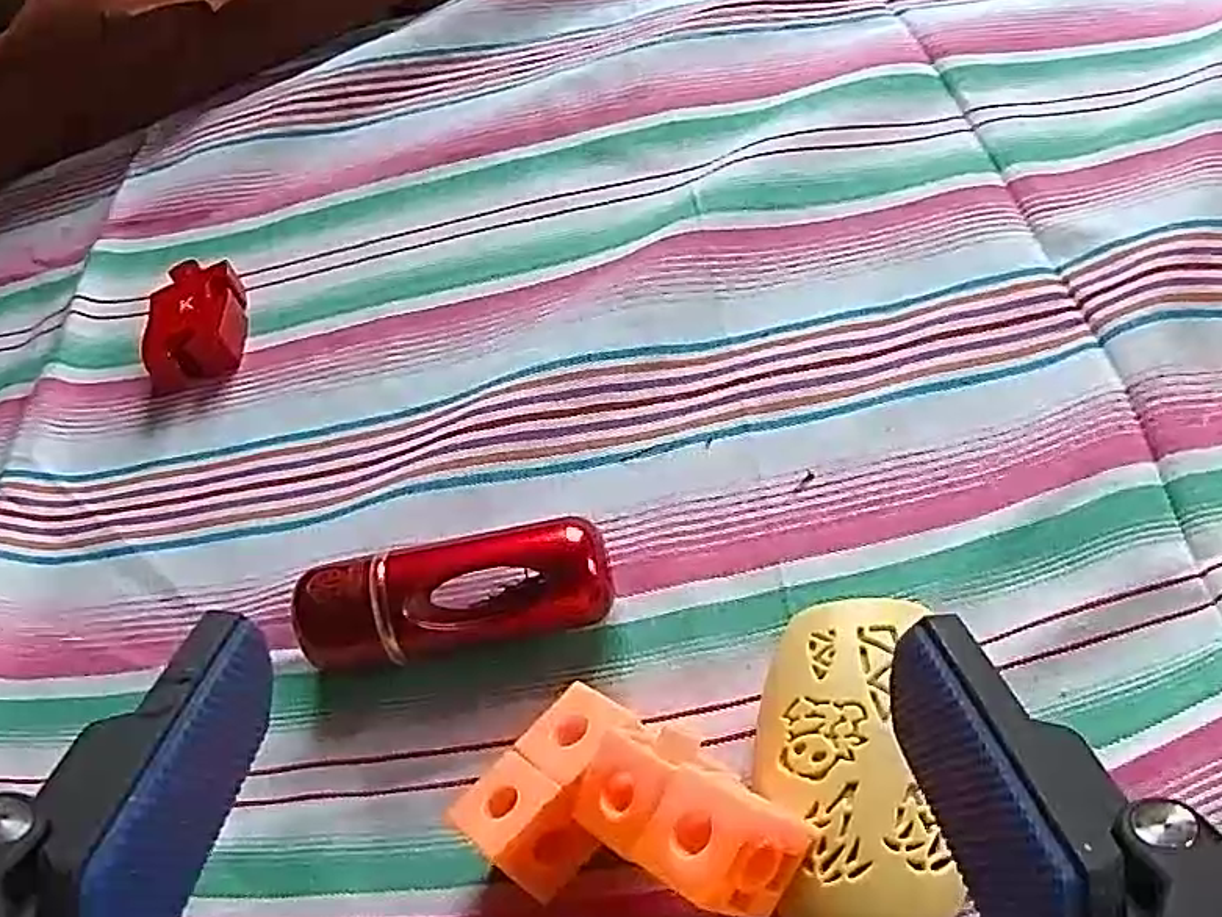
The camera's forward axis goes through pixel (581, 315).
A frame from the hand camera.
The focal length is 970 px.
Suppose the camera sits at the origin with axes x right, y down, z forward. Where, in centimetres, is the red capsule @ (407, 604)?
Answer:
(-3.7, 5.3, 20.1)
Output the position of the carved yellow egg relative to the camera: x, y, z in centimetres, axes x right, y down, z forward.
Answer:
(4.9, 8.9, 13.6)
